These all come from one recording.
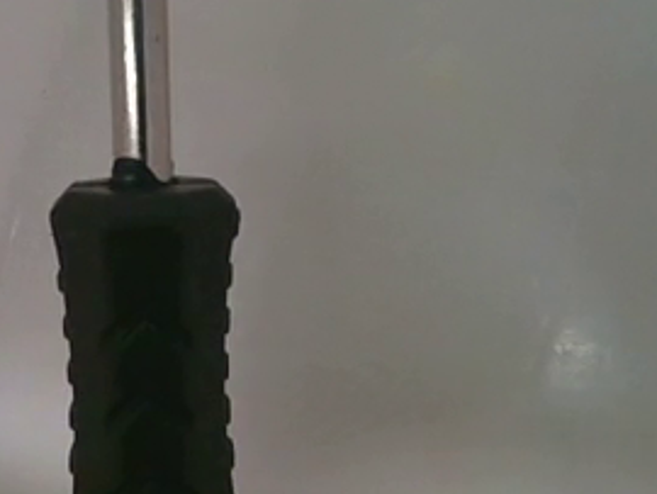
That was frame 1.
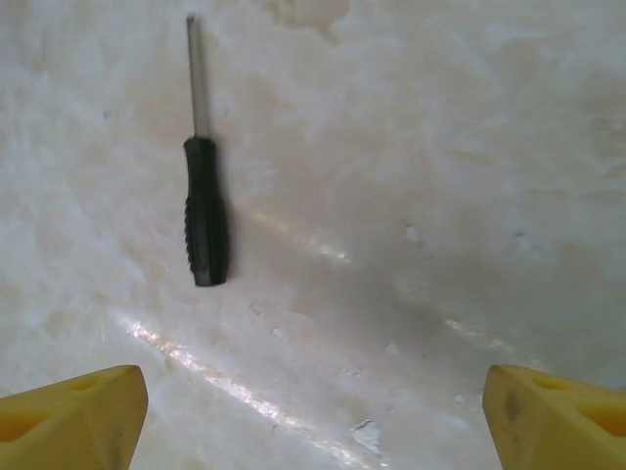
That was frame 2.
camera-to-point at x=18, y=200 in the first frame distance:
13 centimetres
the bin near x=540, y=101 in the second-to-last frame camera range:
12 centimetres
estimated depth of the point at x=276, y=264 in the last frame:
19 centimetres
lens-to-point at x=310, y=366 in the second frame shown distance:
19 centimetres
